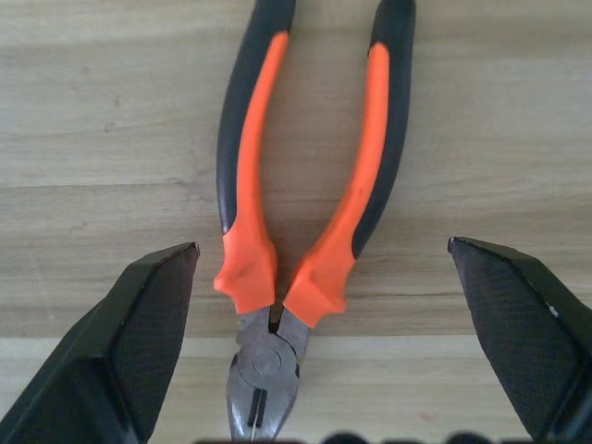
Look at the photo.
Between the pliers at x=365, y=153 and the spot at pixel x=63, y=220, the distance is 4.4in.
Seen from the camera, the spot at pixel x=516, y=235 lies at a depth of 5.1in.
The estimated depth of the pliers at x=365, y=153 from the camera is 4.4in.
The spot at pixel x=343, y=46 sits 4.6in from the camera.
